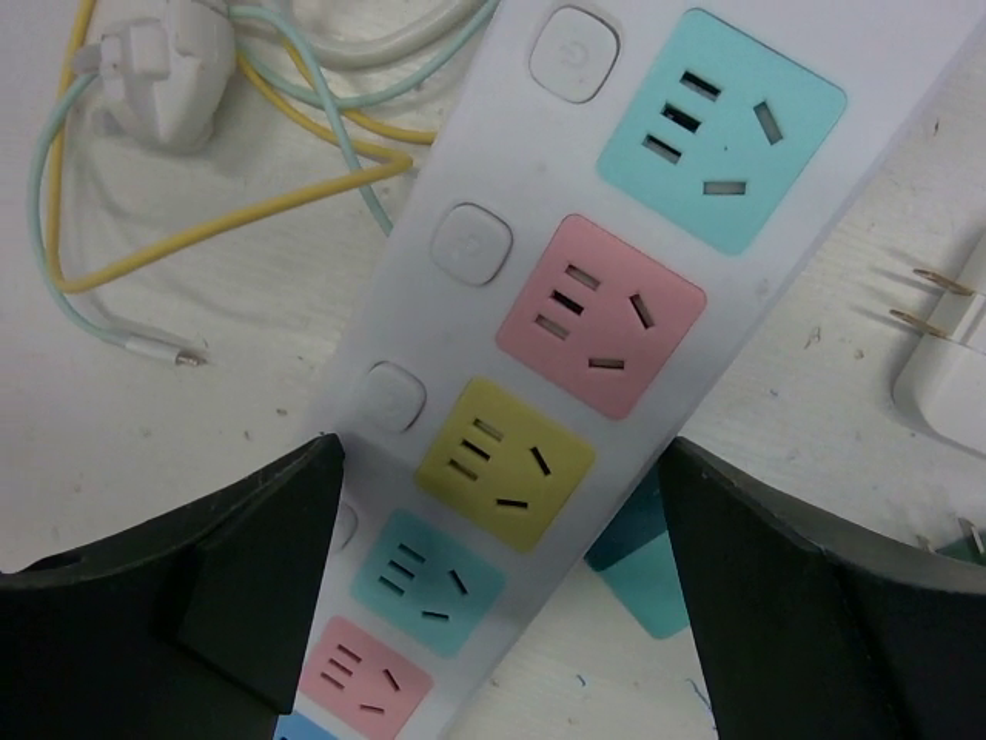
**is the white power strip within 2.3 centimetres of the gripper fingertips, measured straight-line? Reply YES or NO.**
NO

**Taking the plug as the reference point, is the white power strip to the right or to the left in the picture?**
left

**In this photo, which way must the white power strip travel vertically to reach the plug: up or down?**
down

